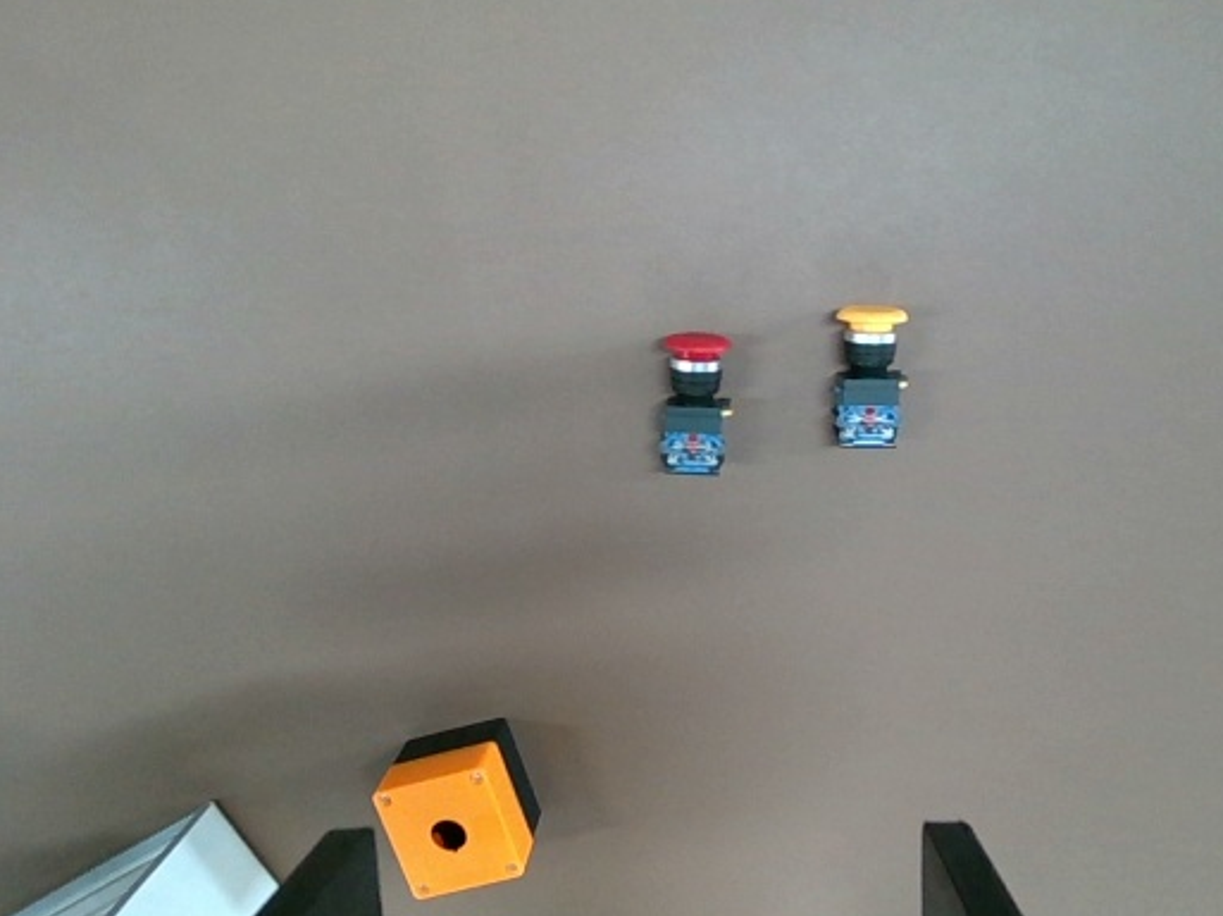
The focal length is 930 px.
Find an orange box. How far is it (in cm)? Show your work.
Pixel: (458, 809)
Edges: (438, 733), (477, 885)
Size in the image = √((477 - 438)² + (885 - 733)²) = 157 px
True size ≈ 9.7 cm
Depth = focal length · true size / size in the image = 930 · 9.7 / 157 = 57.5 cm
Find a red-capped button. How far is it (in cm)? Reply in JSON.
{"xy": [692, 347], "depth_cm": 50.9}
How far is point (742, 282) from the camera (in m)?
0.526
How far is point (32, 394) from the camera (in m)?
0.545
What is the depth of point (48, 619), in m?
0.584
